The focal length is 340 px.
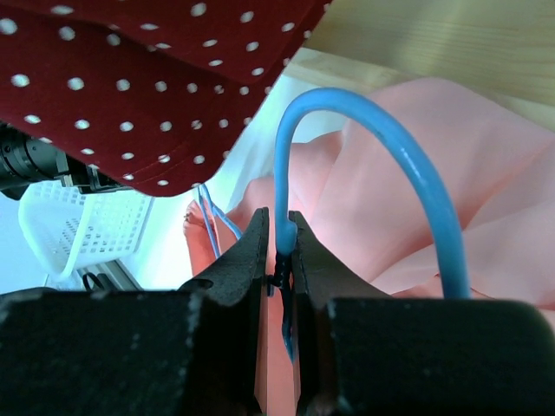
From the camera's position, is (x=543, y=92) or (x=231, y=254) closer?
(x=231, y=254)

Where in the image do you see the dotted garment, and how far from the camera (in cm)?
[130,87], 10.0 cm

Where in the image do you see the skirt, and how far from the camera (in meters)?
(494, 217), 0.202 meters

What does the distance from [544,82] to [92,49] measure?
0.887 ft

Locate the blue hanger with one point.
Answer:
(431, 195)

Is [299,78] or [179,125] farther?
[299,78]

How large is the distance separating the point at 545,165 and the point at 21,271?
0.837 m

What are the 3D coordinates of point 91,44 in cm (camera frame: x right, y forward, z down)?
(-4.8, 9.0, -3.8)

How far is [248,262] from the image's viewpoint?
91 mm

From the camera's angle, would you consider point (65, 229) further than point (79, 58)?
Yes

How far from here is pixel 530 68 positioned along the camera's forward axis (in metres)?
0.231

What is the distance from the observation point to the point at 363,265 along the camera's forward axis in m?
0.226

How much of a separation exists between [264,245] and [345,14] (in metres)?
0.324

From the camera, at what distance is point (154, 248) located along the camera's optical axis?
0.491 meters

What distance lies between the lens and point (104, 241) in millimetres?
486

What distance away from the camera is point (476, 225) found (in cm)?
20.6

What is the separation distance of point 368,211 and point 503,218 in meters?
0.081

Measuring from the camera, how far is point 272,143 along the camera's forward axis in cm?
40.3

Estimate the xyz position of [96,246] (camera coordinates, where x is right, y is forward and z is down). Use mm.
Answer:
(-253, 480, 81)

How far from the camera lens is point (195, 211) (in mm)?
441
